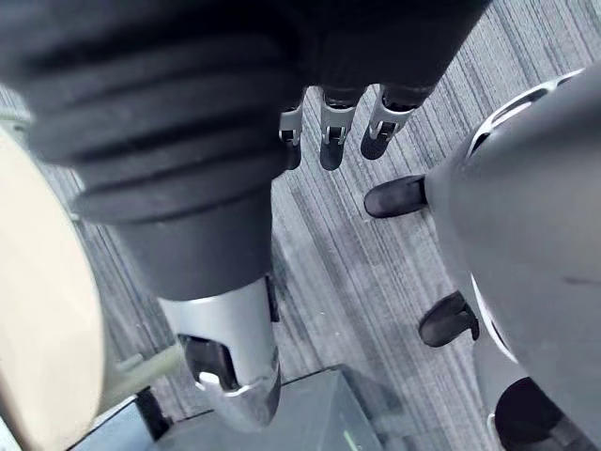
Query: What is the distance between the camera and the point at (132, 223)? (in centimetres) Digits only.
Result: 5.3
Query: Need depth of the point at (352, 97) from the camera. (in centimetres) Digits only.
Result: 11.3
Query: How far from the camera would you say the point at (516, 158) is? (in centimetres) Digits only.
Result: 10.8
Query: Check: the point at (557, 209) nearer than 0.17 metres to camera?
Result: yes
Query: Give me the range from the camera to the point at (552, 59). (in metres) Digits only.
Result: 0.491
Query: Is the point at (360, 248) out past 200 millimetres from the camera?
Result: yes
